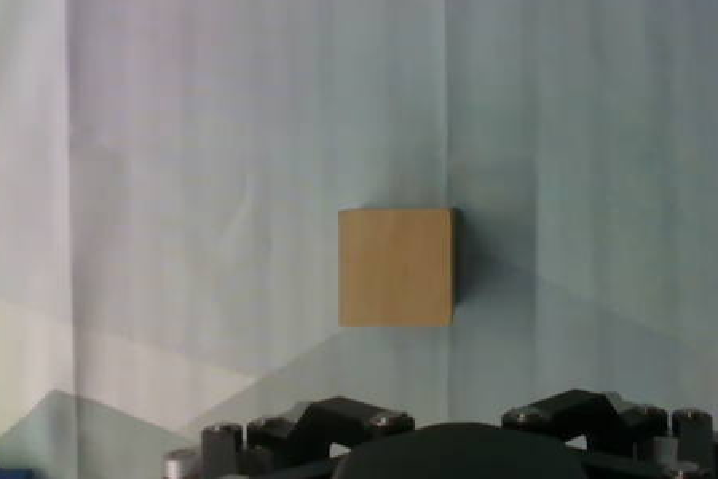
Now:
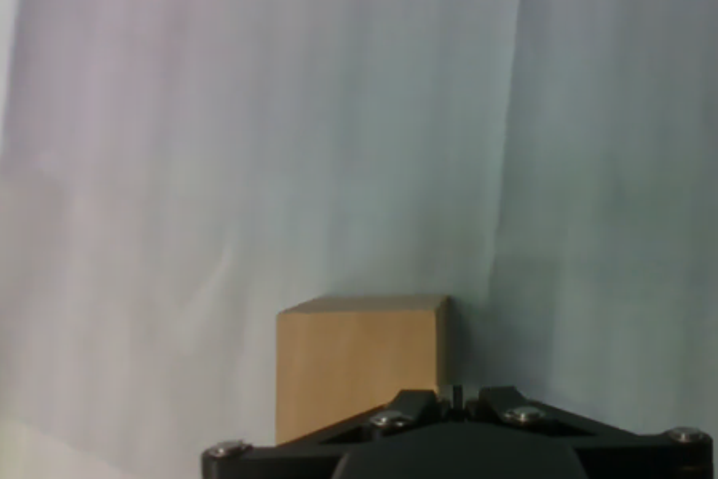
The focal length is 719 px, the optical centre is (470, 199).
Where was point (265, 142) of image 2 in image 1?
[266, 105]
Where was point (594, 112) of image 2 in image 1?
[509, 53]
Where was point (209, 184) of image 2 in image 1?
[229, 141]
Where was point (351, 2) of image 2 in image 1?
out of view
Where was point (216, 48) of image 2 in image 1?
[219, 38]
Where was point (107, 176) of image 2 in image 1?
[151, 144]
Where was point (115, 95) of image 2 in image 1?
[148, 82]
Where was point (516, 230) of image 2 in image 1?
[461, 148]
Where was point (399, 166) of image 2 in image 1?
[369, 111]
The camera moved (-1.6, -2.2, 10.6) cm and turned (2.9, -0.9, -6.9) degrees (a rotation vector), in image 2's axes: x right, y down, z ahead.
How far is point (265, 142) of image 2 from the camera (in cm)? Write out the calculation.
Match in image 1: (266, 105)
Lens distortion: small
With the camera's turn undone = (266, 105) rotated by (-2.9, 0.9, 6.9) degrees = (290, 119)
Disparity in x = 290 − 265 = 25 px
Pixels from centre = 290 − 470 = -180 px
Depth = (focal length × move right − pixels from centre × move ahead) ÷ disparity = (719 × (-1.6) − (-180) × 10.6) ÷ 25 = (-1150.4 − (-1908)) ÷ 25 = 757.6 ÷ 25 = 30.3 cm
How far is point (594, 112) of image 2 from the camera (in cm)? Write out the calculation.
Match in image 1: (509, 53)
Lens distortion: small
With the camera's turn undone = (509, 53) rotated by (-2.9, 0.9, 6.9) degrees = (535, 97)
Disparity in x = 535 − 594 = -59 px
Pixels from centre = 535 − 470 = 65 px
Depth = (focal length × move right − pixels from centre × move ahead) ÷ disparity = (719 × (-1.6) − 65 × 10.6) ÷ (-59) = (-1150.4 − 689) ÷ (-59) = -1839.4 ÷ (-59) = 31.2 cm
